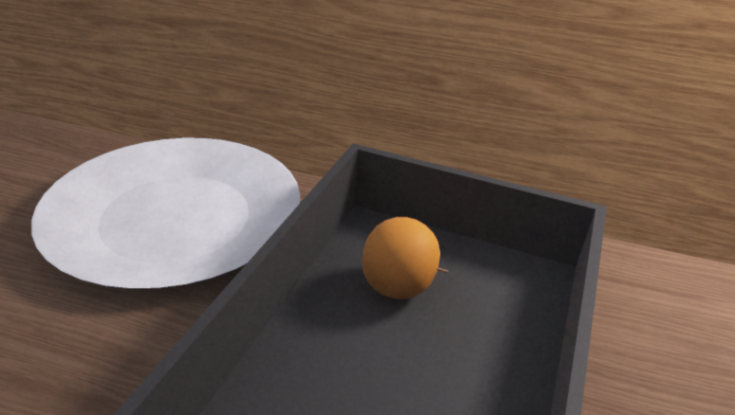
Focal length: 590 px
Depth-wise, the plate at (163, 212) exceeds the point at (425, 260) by 126 millimeters.
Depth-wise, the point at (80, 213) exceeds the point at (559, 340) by 100 millimeters.
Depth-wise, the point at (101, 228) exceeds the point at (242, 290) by 154 millimeters.
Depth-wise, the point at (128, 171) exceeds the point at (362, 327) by 163 millimeters.
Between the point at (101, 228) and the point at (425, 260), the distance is 333 millimeters.
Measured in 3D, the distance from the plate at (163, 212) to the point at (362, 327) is 260 millimeters.
